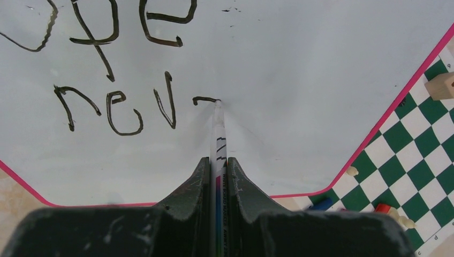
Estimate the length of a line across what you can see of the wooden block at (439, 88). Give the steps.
Physical size ≈ 3.6 cm
Endpoints: (438, 75), (441, 99)
Size in pixels = √((441 − 438)² + (99 − 75)²) = 24 px
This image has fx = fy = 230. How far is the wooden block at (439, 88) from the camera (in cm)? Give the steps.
Depth = focal length × physical size ÷ size in pixels = 230 × 3.6 ÷ 24 = 34.5 cm
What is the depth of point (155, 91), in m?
0.164
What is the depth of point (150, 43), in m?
0.138
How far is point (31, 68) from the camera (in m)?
0.143
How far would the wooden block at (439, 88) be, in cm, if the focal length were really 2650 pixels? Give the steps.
Depth = focal length × physical size ÷ size in pixels = 2650 × 3.6 ÷ 24 = 397.5 cm
